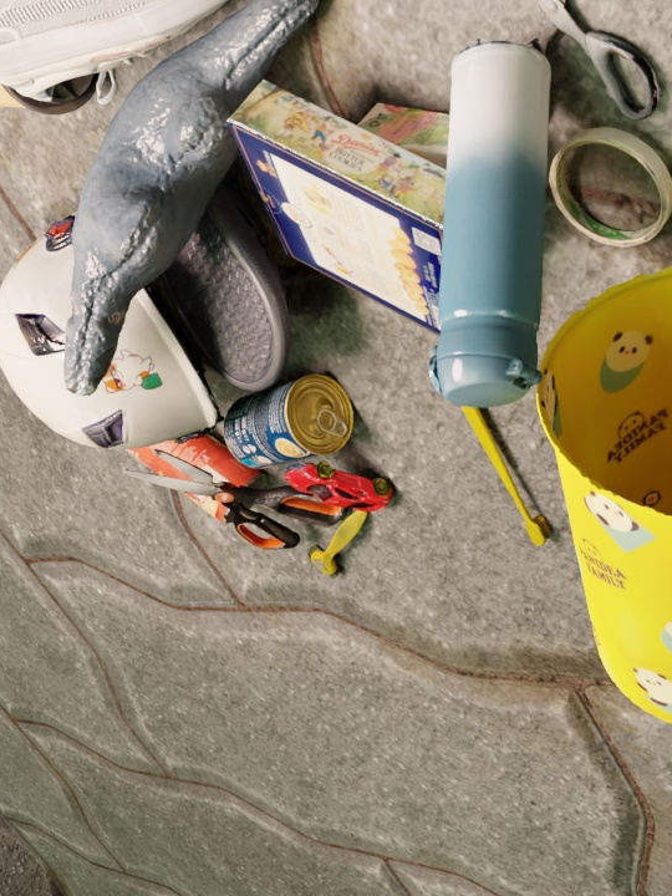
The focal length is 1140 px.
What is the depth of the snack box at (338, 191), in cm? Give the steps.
Edge pixels: (431, 111), (433, 330)
Real span across the view: about 16.1 cm
Span in pixels = sqrt((433 - 431)^2 + (330 - 111)^2) = 219 px
Depth = focal length * real span / span in pixels = 1140 * 16.1 / 219 = 83.8 cm
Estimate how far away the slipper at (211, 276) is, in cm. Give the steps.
Edge pixels: (193, 233), (271, 386)
Real span across the view: about 14.8 cm
Span in pixels = sqrt((271 - 193)^2 + (386 - 233)^2) = 172 px
Depth = focal length * real span / span in pixels = 1140 * 14.8 / 172 = 98.1 cm
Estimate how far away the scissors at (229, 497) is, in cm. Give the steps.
Edge pixels: (131, 449), (300, 540)
Real span across the view: about 19.3 cm
Span in pixels = sqrt((300 - 131)^2 + (540 - 449)^2) = 192 px
Depth = focal length * real span / span in pixels = 1140 * 19.3 / 192 = 114.6 cm
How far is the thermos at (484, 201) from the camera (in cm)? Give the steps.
Edge pixels: (497, 41), (483, 407)
Real span across the view: about 22.5 cm
Span in pixels = sqrt((497 - 483)^2 + (407 - 41)^2) = 366 px
Depth = focal length * real span / span in pixels = 1140 * 22.5 / 366 = 70.1 cm
